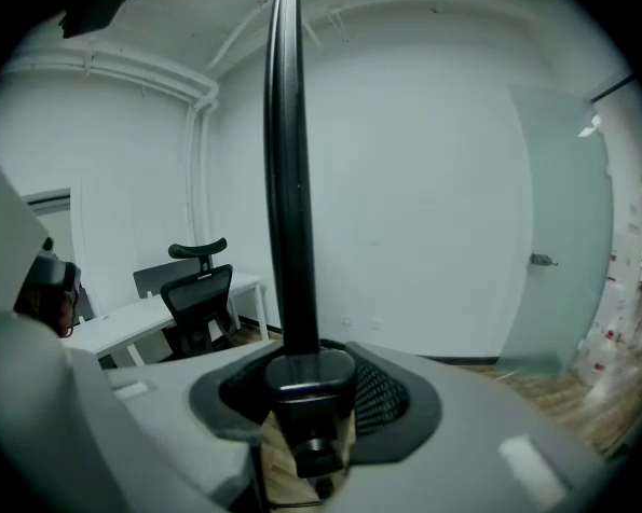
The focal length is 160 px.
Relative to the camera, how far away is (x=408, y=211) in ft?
3.85

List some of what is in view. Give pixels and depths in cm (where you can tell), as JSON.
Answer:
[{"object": "black bar", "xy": [288, 182]}, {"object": "black office chair", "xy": [199, 290], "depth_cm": 86.1}, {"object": "black fitting", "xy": [313, 408], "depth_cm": 6.1}, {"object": "white desk", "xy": [133, 322]}]

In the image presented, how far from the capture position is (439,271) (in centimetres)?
114.0

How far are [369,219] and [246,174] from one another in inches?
51.76

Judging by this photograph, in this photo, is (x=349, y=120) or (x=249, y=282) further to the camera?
(x=249, y=282)

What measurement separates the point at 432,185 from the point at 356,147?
67.3 cm

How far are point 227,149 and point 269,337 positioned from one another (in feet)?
7.34

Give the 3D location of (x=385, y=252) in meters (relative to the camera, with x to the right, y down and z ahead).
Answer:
(0.535, -0.034, 1.300)

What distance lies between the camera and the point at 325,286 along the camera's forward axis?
1551 mm

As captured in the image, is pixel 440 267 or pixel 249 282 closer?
pixel 440 267

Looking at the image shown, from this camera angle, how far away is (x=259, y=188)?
1523 millimetres

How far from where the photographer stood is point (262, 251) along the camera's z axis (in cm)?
165.2

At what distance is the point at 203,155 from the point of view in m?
1.55

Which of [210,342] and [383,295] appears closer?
[210,342]

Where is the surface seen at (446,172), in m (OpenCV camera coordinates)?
(0.937, -0.639, 0.992)

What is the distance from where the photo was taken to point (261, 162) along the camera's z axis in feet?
4.82

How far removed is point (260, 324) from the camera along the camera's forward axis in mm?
1688

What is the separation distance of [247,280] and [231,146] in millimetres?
1522
